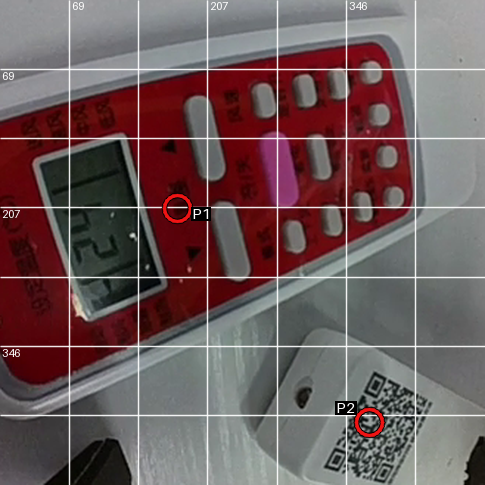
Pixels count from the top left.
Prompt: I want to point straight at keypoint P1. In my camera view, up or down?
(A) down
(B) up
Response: (B)

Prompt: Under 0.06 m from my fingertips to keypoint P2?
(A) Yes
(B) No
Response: (A)

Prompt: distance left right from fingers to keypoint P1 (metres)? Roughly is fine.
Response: Left by 0.02 m.

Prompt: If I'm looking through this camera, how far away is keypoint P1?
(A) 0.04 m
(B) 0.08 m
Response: (B)

